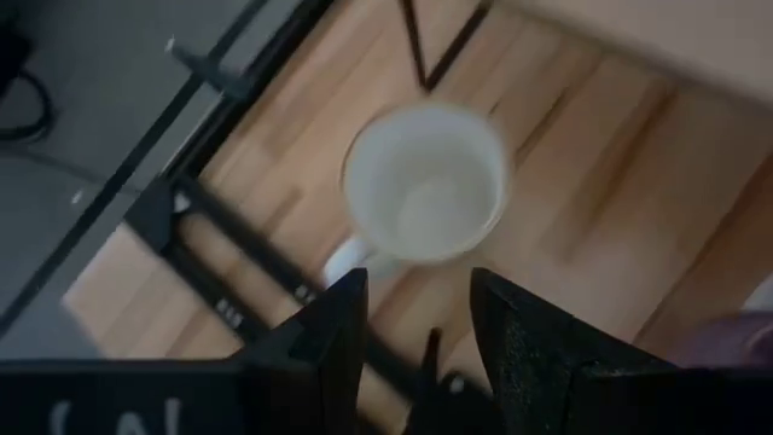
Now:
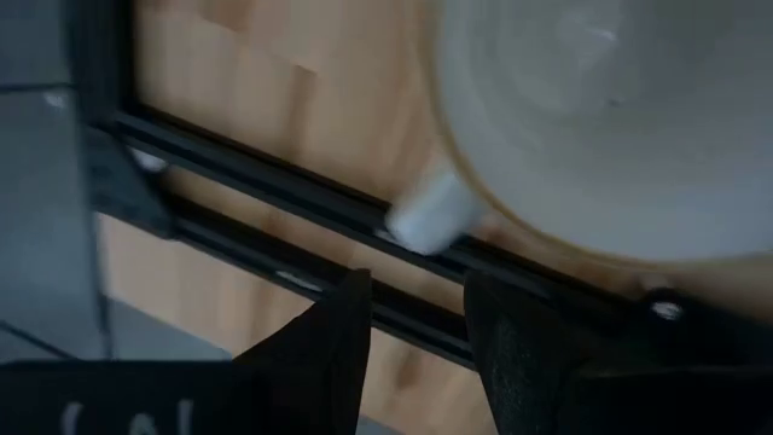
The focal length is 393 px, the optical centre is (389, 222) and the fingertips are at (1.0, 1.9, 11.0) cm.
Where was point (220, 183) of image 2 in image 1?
[216, 234]
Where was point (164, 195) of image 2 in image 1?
[174, 229]
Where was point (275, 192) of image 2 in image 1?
[247, 250]
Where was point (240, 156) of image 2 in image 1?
[238, 223]
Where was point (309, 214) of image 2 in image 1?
[262, 267]
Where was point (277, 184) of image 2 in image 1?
[251, 243]
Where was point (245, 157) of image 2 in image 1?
[240, 225]
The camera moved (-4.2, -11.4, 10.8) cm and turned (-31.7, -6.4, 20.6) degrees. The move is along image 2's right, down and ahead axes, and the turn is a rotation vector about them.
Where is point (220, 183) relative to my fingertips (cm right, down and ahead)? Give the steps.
Match in image 1: (216, 234)
Lens distortion: small
With the camera's turn undone = (216, 234) rotated by (31.7, 6.4, -20.6) degrees = (227, 67)
Parallax in y = 67 - 183 = -116 px
Pixels from centre = 67 - 222 = -155 px
Depth = (focal length × move down - pixels from centre × move ahead) / parallax = (393 × (-11.4) - (-155) × 10.8) / (-116) = (-4480.2 - (-1674)) / (-116) = -2806.2 / (-116) = 24.2 cm
Right of the camera = (x - centre x) × depth / focal length = (220 - 389) × 24.2 / 393 = -10.4 cm
Down from the camera = (y - centre y) × depth / focal length = (183 - 222) × 24.2 / 393 = -2.4 cm
From the fingertips = (right, down, depth) - fingertips = (-10.4, -2.4, 24.2) - (1.0, 1.9, 11.0) = (-11.4, -4.3, 13.2) cm
If I closed now, would that point be between the fingertips? no
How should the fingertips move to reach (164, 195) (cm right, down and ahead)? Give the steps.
Match in image 1: (174, 229)
Lens distortion: small
With the camera's turn undone = (174, 229) rotated by (31.7, 6.4, -20.6) degrees = (187, 79)
Parallax in y = 79 - 195 = -116 px
Pixels from centre = 79 - 222 = -143 px
Depth = (focal length × move down - pixels from centre × move ahead) / parallax = (393 × (-11.4) - (-143) × 10.8) / (-116) = (-4480.2 - (-1544.4)) / (-116) = -2935.8 / (-116) = 25.3 cm
Right of the camera = (x - centre x) × depth / focal length = (164 - 389) × 25.3 / 393 = -14.5 cm
Down from the camera = (y - centre y) × depth / focal length = (195 - 222) × 25.3 / 393 = -1.7 cm
From the fingertips = (right, down, depth) - fingertips = (-14.5, -1.7, 25.3) - (1.0, 1.9, 11.0) = (-15.5, -3.6, 14.3) cm
If I closed now, would that point be between the fingertips? no
